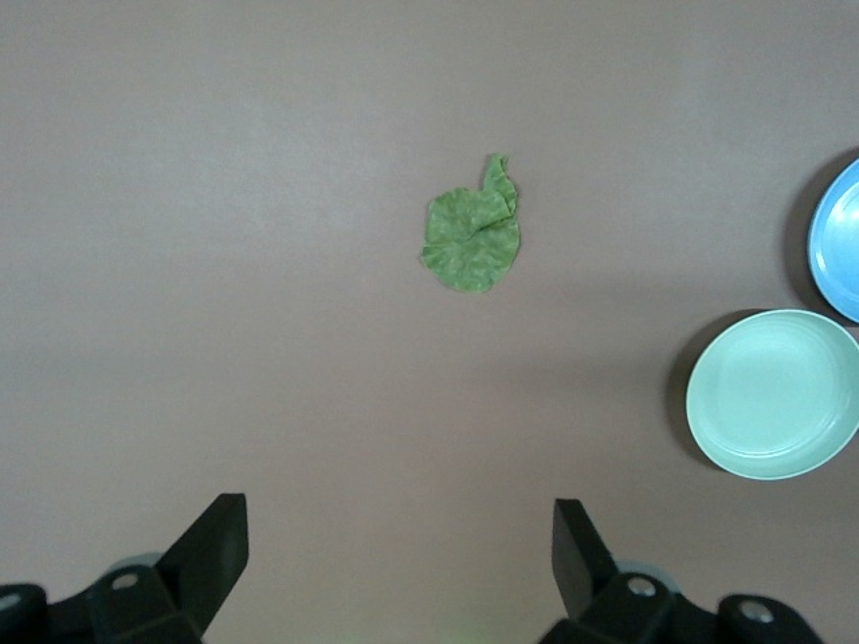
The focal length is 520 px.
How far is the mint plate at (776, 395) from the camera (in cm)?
60.6
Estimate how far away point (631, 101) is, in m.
0.546
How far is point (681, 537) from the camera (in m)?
0.636
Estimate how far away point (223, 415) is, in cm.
62.7
